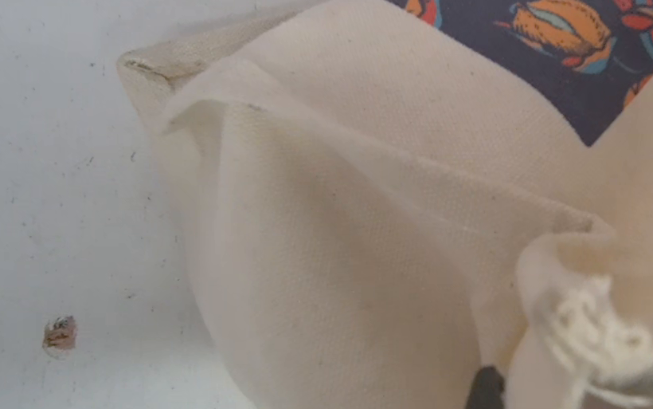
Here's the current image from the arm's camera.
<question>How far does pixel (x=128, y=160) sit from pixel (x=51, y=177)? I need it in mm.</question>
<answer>about 27 millimeters</answer>
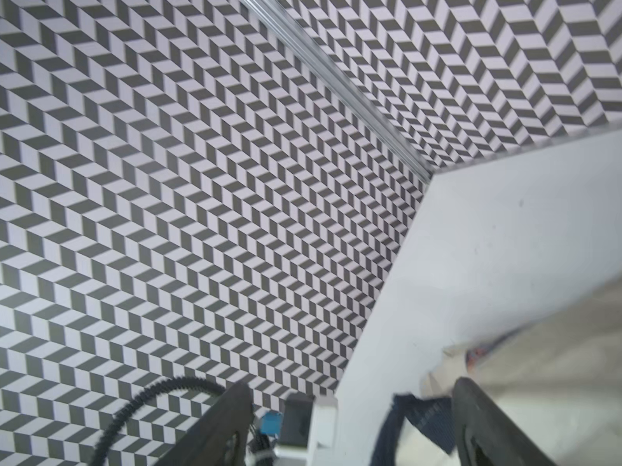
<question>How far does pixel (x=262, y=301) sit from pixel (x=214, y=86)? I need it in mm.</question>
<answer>about 396 millimeters</answer>
